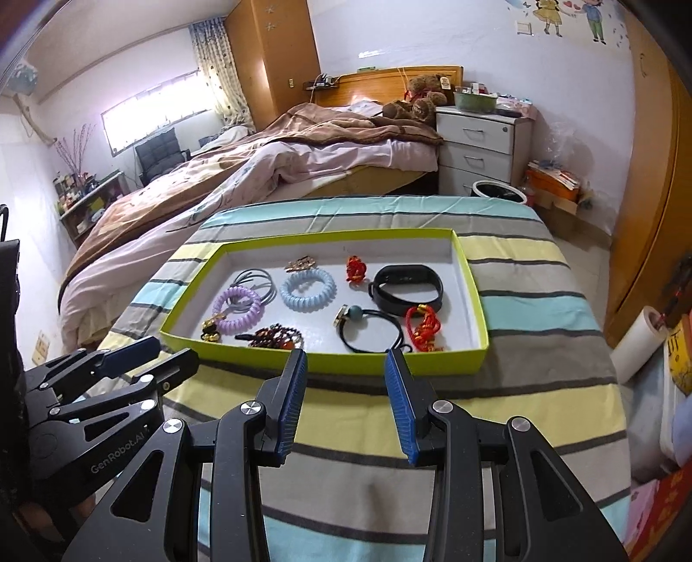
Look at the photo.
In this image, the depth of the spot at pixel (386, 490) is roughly 12.7 centimetres.
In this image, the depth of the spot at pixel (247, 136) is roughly 228.6 centimetres.
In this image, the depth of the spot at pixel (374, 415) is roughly 16.7 centimetres.
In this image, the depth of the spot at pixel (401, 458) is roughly 14.2 centimetres.
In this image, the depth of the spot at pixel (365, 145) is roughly 97.9 centimetres.
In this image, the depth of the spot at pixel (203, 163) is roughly 141.9 centimetres.
